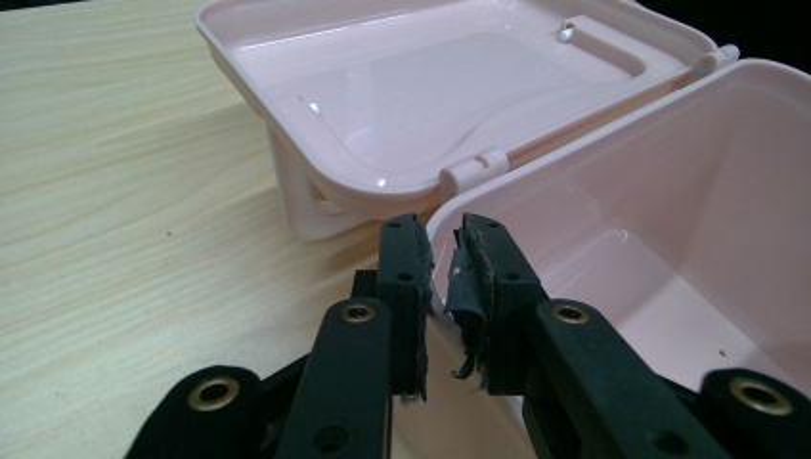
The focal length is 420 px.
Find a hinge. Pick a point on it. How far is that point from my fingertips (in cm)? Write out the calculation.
Where the fingertips would meet: pixel (440, 257), depth ≈ 11.4 cm
Hinge: pixel (473, 171), depth ≈ 12.4 cm
Forward = object depth - fingertip depth = 12.4 - 11.4 = 1.0 cm
Right of the fingertips ≈ 1.1 cm
Down from the fingertips ≈ -2.5 cm
Total distance = √(forward² + right² + down²) = √(1.0² + 1.1² + (-2.5)²) = 2.9 cm
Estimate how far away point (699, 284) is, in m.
0.251
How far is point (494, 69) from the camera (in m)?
0.224
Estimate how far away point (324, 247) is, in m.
0.247
